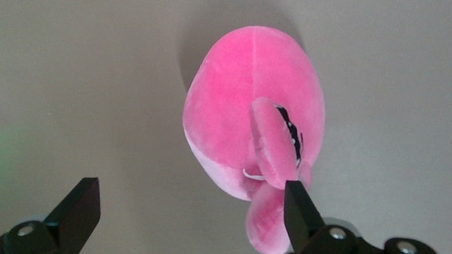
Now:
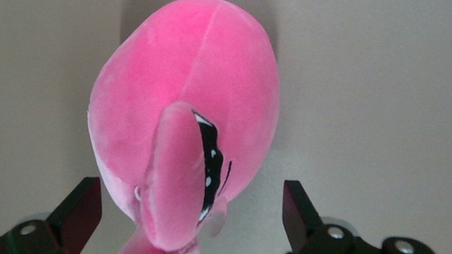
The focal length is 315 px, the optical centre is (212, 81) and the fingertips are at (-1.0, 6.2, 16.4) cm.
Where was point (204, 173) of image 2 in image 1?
[290, 134]
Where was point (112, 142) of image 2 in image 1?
[216, 144]
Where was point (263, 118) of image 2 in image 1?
[313, 97]
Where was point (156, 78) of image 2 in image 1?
[233, 92]
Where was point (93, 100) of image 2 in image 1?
[190, 123]
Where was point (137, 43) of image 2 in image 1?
[208, 74]
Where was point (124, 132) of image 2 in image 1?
[223, 134]
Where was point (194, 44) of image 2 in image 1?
[248, 62]
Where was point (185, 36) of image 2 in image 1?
[240, 59]
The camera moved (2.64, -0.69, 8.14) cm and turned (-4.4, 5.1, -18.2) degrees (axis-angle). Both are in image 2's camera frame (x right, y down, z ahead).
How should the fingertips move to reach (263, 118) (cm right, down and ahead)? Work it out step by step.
In image 1: (313, 97)
Lens distortion: small
Corrected for the turn = (313, 97) rotated by (4.4, -5.1, 18.2) degrees = (277, 99)
Disparity in y = 99 - 118 = -19 px
Pixels from centre = 99 - 81 = 18 px
Depth = (focal length * move down - pixels from centre * move ahead) / disparity = (315 * (-0.69) - 18 * 8.14) / (-19) = (-217.35 - 146.52) / (-19) = -363.87 / (-19) = 19.2 cm
Right of the camera = (x - centre x) * depth / focal length = (263 - 212) * 19.2 / 315 = 3.1 cm
Down from the camera = (y - centre y) * depth / focal length = (118 - 81) * 19.2 / 315 = 2.3 cm
From the fingertips = (right, down, depth) - fingertips = (3.1, 2.3, 19.2) - (-1.0, 6.2, 16.4) = (4.1, -3.9, 2.8) cm
Between the fingers? no
